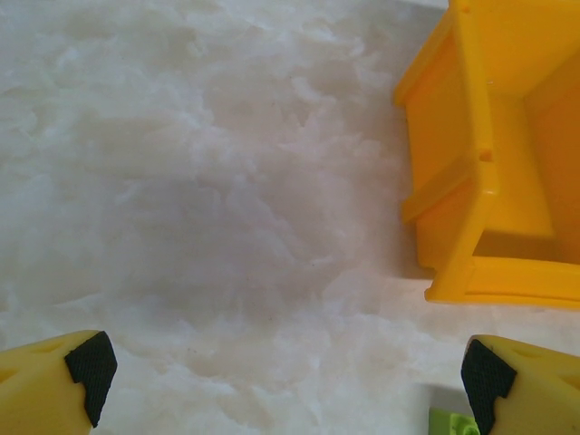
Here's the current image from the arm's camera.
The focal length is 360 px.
**Question:** From where this photo was taken, how far away is pixel x=92, y=334?
**Answer:** 3.4 in.

**Question:** Tell me whether pixel x=47, y=301 is closer to the camera than pixel x=365, y=169. (yes/no)
**Answer:** Yes.

**Question:** Does pixel x=43, y=67 fall at a range of less than 20 in from the camera? (yes/no)
**Answer:** Yes.

**Question:** Depth reading at pixel x=157, y=295?
**Answer:** 7.4 in.

**Question:** What's the range from the camera to pixel x=546, y=290?
**Answer:** 7.3 in.

**Question:** How far are pixel x=383, y=377 and pixel x=47, y=301 from each other?
**Answer:** 7.0 in.

